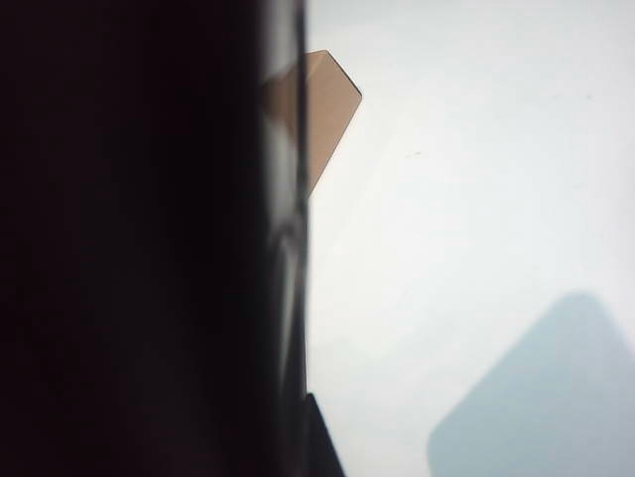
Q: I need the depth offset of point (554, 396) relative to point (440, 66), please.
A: Approximately -191 mm.
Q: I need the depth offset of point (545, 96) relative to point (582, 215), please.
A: Approximately 62 mm.
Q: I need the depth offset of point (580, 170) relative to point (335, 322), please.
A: Approximately -57 mm.
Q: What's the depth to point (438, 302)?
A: It's about 303 mm away.
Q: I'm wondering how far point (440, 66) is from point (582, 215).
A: That's roughly 217 mm.
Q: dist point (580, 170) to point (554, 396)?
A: 143 mm or so.
